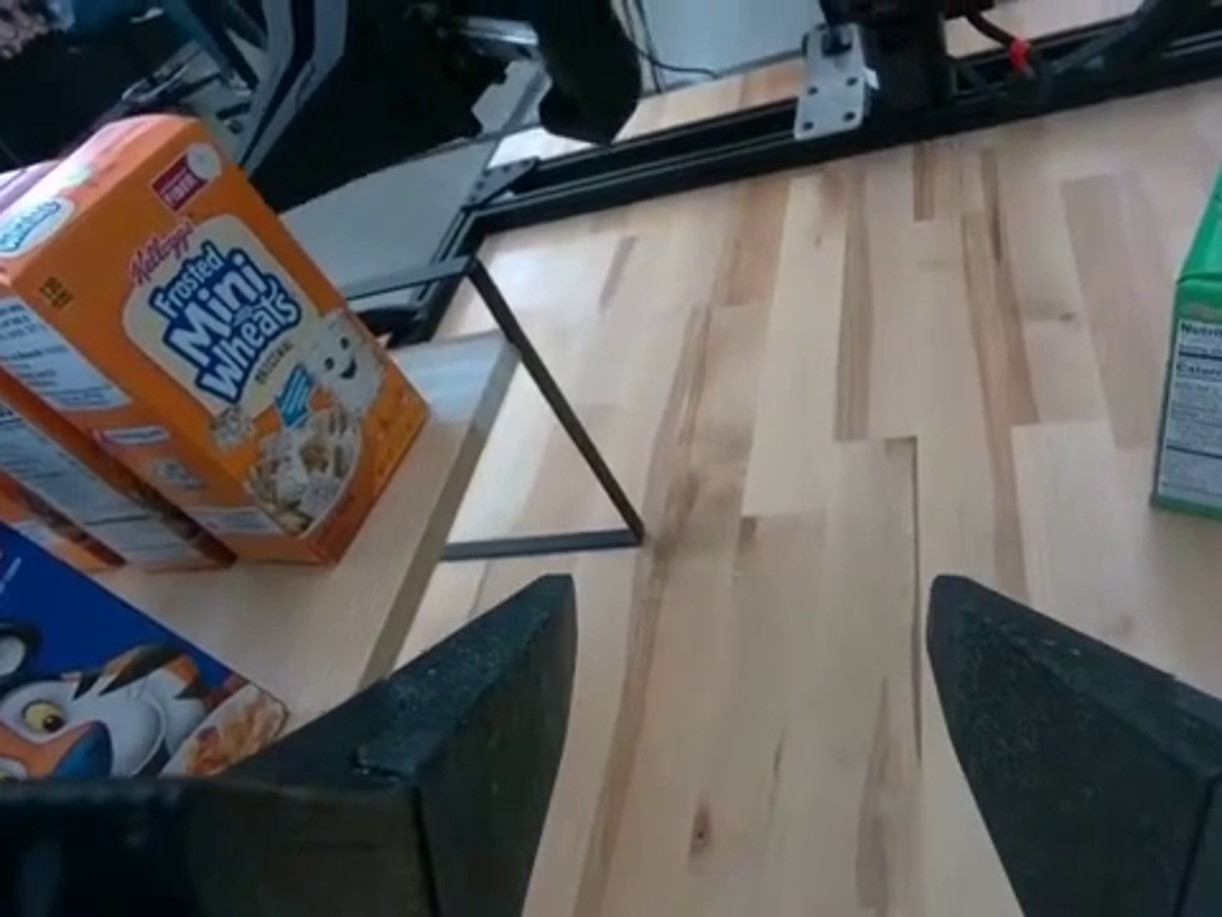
What distance is there between the orange box located at column 138, row 291 and the blue cereal box located at column 29, row 683? No need to be exact. Tell me briefly. Answer: Close to 10 cm.
Give me the width of the orange box located at column 138, row 291, please. No need to be exact. Answer in a sentence. Answer: I'd estimate 8 cm.
